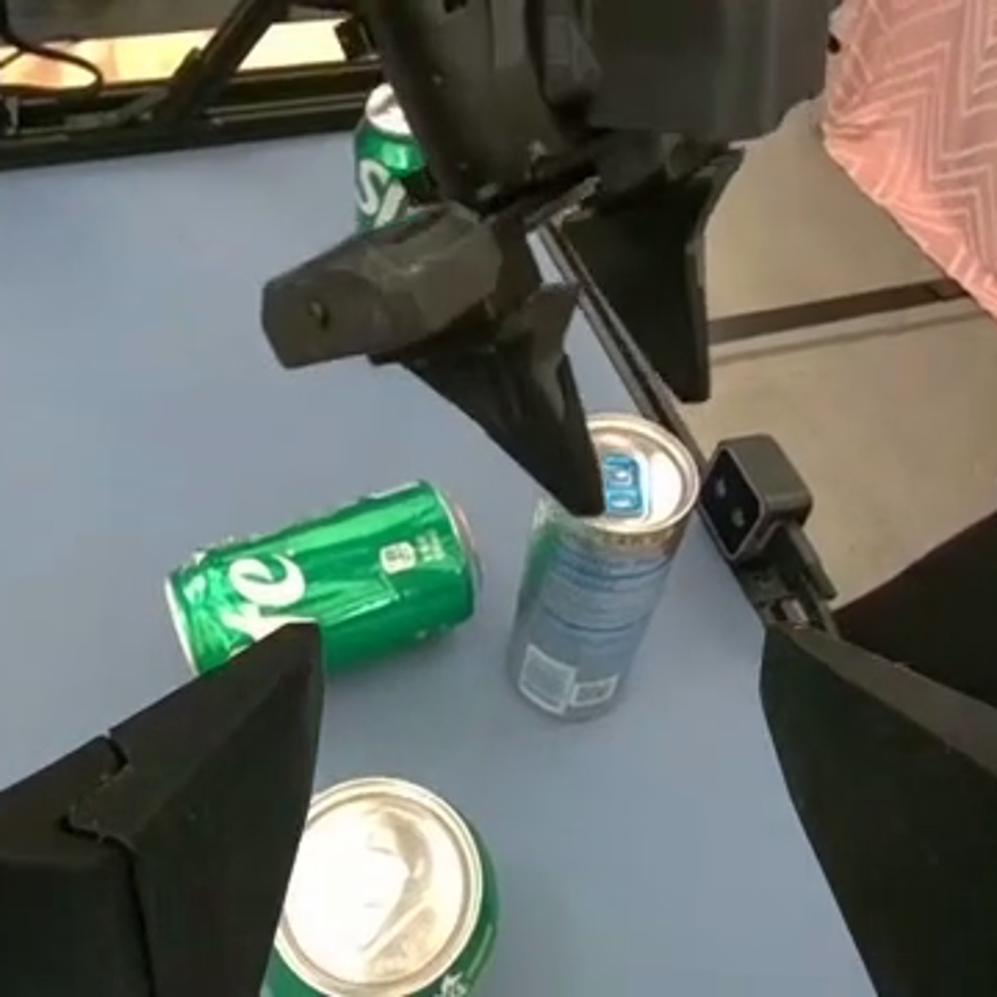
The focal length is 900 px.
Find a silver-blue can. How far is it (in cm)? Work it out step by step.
Location: (596, 555)
Endpoints: (531, 542), (661, 589)
Span in pixels = √((661 − 531)² + (589 − 542)²) = 138 px
True span ≈ 5.0 cm
Depth = focal length × true span ÷ span in pixels = 900 × 5.0 ÷ 138 = 32.6 cm
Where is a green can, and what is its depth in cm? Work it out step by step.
Location: (369, 571)
Endpoints: (182, 639), (472, 544)
Span in pixels = √((472 − 182)² + (639 − 544)²) = 305 px
True span ≈ 12.1 cm
Depth = focal length × true span ÷ span in pixels = 900 × 12.1 ÷ 305 = 35.7 cm
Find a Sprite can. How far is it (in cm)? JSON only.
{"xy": [386, 150], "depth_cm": 45.5}
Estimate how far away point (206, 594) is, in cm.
34.7
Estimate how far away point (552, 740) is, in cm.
38.7
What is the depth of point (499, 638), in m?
0.417
